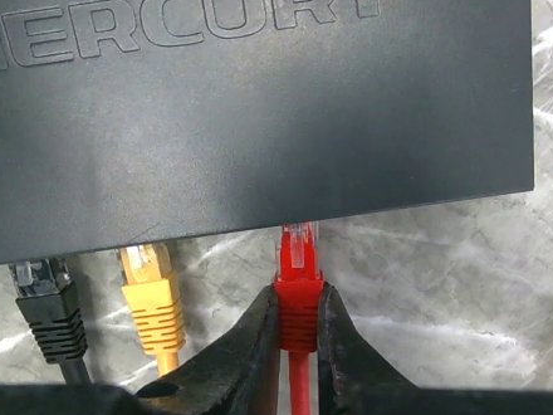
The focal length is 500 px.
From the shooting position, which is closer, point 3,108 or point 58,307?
point 3,108

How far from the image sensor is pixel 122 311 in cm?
15.6

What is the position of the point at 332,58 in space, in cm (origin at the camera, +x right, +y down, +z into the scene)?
(1.2, -3.2, 10.9)

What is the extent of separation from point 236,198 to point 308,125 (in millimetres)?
24

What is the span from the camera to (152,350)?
141mm

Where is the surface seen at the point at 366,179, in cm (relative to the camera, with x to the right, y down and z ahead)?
(2.1, -0.7, 11.5)

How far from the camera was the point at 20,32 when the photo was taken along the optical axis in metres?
0.11

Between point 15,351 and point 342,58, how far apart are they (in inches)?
5.32

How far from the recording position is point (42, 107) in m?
0.11

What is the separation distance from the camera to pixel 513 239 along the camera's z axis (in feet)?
0.47

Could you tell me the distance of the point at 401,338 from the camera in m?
0.15

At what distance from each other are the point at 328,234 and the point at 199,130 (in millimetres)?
53

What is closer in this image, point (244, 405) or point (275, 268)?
point (244, 405)

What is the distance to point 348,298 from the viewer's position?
0.495ft

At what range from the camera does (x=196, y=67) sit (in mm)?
111

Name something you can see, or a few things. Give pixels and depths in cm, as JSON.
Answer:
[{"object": "thin matte-black box marked MERCURY", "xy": [209, 88], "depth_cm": 11.2}, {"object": "black plug", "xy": [50, 302], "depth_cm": 13.8}, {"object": "red plug", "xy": [298, 296], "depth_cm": 13.7}]
